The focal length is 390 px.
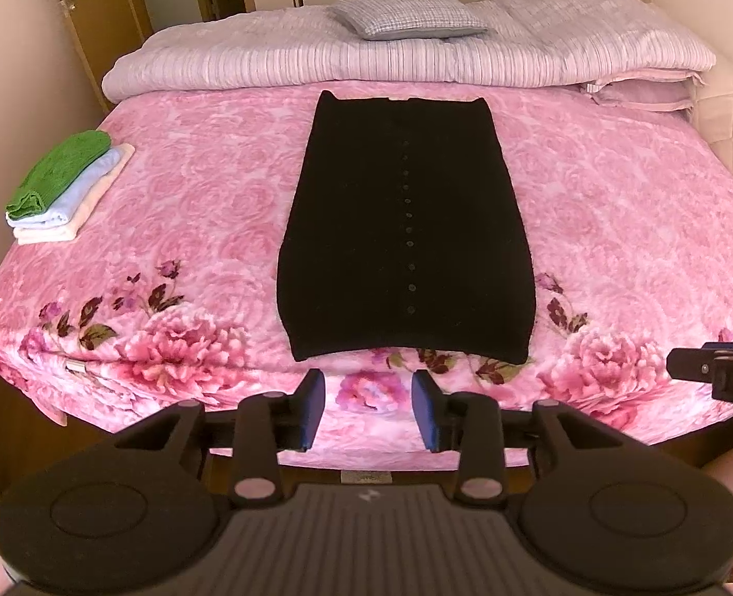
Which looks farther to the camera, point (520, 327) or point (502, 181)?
point (502, 181)

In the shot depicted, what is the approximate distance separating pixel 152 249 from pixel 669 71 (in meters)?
1.475

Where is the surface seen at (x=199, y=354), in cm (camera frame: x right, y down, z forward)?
(-24.1, 8.3, 51.9)

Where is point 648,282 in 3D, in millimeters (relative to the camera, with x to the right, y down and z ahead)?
(500, -23, 551)

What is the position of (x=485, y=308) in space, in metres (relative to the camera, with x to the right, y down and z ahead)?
(0.167, 0.015, 0.529)

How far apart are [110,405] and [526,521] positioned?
2.568 feet

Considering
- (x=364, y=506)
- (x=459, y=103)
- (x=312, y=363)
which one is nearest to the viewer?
(x=364, y=506)

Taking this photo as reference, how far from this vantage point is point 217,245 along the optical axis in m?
0.642

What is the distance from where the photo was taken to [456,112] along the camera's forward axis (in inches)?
33.04

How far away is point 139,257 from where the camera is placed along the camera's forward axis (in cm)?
63.2

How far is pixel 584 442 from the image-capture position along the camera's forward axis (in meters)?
0.076

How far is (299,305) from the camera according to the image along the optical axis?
552 mm

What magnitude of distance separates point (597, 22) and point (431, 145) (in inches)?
30.15

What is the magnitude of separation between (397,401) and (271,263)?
29.8 cm

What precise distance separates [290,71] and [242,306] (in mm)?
735

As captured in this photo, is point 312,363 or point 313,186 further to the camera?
point 313,186

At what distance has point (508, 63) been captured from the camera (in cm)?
86.0

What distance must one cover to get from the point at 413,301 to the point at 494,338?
12.5cm

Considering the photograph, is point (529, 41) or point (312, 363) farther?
point (529, 41)

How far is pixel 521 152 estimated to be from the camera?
77.3 centimetres

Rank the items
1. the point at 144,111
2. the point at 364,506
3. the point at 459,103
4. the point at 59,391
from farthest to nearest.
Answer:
the point at 144,111
the point at 459,103
the point at 59,391
the point at 364,506

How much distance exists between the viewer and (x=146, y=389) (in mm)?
512

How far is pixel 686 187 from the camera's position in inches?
27.44
